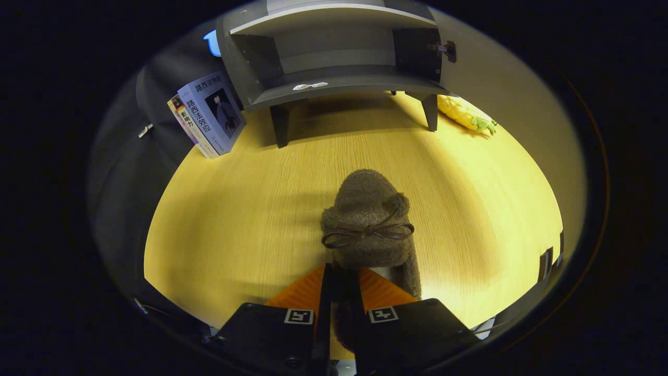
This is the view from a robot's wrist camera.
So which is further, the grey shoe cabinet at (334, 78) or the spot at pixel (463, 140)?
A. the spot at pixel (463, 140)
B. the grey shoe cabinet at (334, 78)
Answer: A. the spot at pixel (463, 140)
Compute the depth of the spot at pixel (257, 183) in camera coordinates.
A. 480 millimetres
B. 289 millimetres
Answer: B. 289 millimetres
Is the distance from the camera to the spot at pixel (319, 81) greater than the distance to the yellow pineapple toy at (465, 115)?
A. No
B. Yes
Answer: A. No
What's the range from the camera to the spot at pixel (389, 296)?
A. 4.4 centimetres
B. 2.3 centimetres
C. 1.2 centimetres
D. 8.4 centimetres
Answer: D. 8.4 centimetres
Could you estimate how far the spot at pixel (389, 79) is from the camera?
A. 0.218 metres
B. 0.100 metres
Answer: A. 0.218 metres
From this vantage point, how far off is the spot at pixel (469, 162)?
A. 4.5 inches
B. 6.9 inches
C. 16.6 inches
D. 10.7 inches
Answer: D. 10.7 inches
